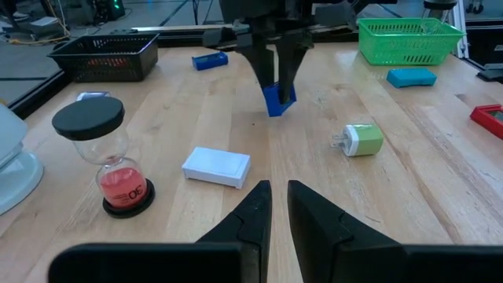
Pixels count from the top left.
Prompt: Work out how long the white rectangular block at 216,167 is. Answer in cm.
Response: 6.3cm

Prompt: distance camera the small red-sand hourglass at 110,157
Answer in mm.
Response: 199mm

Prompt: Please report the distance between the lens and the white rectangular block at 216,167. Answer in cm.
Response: 24.9cm

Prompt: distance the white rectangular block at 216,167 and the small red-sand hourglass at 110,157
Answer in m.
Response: 0.092m

